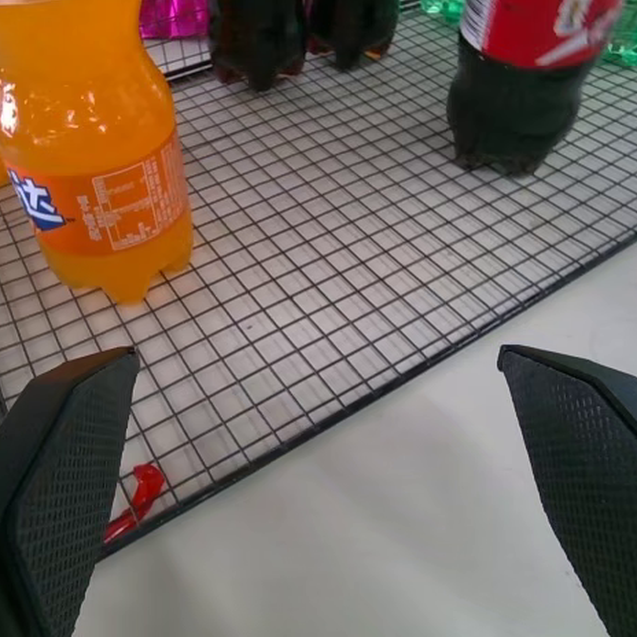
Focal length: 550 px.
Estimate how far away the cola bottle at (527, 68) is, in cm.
22.7
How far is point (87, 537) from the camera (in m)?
0.076
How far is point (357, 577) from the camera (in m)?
0.155
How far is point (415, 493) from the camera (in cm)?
17.0
